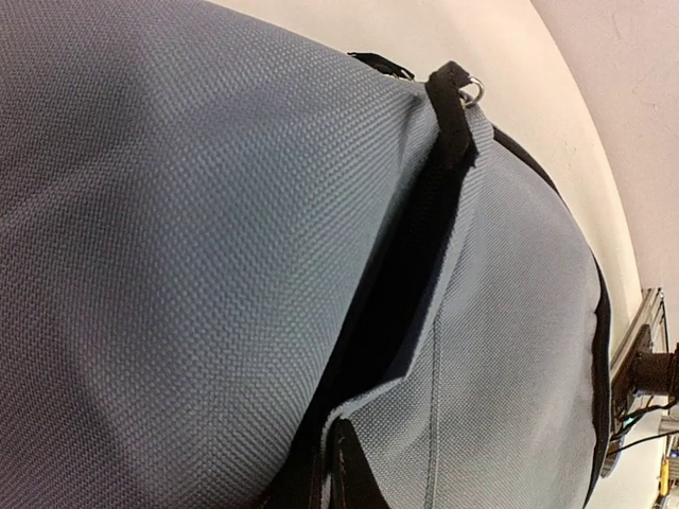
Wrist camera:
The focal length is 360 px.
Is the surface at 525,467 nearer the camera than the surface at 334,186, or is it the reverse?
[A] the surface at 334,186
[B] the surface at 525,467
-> [A] the surface at 334,186
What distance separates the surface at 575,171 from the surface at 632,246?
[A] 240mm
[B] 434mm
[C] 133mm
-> [A] 240mm
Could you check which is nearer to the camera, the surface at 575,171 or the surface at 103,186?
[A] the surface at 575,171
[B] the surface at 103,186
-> [B] the surface at 103,186
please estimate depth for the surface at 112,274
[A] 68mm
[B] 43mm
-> [A] 68mm
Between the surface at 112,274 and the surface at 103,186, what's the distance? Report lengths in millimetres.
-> 21mm
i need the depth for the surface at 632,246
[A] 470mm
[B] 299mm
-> [A] 470mm
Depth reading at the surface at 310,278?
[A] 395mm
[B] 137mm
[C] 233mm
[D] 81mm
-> [D] 81mm
